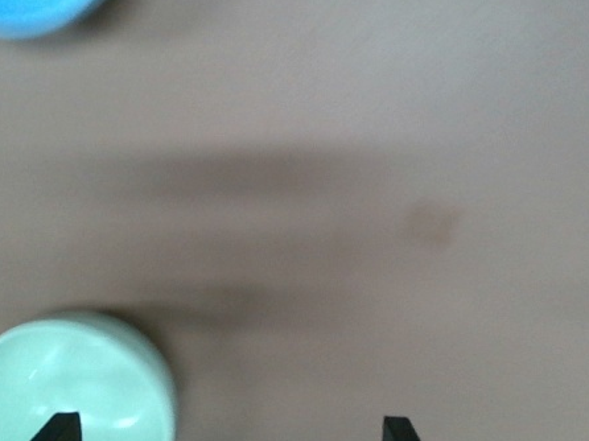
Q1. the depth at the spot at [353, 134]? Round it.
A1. 31cm or so.

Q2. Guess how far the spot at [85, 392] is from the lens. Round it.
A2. 35cm from the camera.

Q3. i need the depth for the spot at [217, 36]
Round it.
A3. Approximately 30cm.

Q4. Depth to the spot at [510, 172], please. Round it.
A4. Depth: 31cm.

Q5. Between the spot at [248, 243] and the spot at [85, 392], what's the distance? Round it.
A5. About 16cm, straight-line.

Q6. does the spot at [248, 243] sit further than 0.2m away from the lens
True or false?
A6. True.

